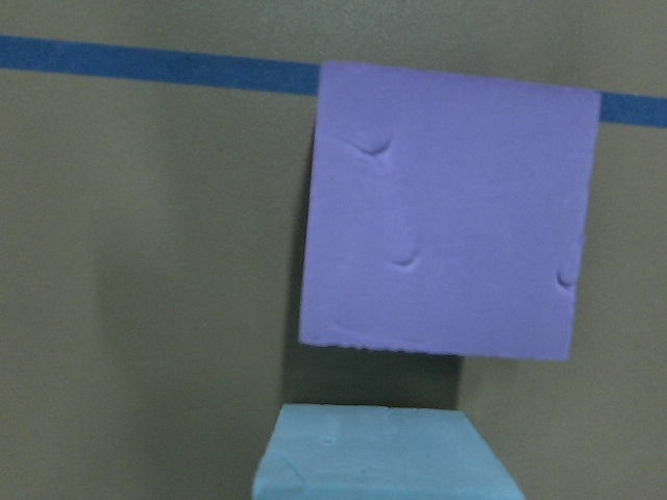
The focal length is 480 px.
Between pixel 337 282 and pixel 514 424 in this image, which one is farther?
pixel 514 424

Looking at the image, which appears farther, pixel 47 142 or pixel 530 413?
pixel 530 413

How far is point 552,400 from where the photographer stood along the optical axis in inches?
6.87

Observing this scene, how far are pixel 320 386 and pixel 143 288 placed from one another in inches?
2.73

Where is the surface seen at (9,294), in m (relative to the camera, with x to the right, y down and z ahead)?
(-0.108, 0.015, 0.159)

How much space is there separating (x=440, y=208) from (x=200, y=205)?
87mm

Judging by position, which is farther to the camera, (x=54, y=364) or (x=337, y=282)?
(x=54, y=364)

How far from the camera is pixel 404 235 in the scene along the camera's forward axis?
104mm

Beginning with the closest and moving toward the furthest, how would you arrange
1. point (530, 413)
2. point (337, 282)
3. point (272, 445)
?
point (337, 282), point (272, 445), point (530, 413)

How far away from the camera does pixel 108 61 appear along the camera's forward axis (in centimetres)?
15.3

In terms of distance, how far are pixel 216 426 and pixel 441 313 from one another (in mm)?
102

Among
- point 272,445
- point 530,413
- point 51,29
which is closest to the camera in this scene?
point 272,445

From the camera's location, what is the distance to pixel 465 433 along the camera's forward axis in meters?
0.148

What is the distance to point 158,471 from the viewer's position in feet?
0.554

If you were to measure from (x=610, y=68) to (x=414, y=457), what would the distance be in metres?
0.142

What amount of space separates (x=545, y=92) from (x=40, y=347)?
0.170 metres

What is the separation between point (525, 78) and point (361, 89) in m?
0.087

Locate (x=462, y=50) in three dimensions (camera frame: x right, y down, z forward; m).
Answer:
(0.042, -0.065, 0.159)

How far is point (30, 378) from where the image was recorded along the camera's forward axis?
163mm

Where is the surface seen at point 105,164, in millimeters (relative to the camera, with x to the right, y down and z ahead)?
(-74, -27, 156)

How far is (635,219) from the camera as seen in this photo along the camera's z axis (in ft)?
0.554

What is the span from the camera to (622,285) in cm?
17.1

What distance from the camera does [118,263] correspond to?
160 mm
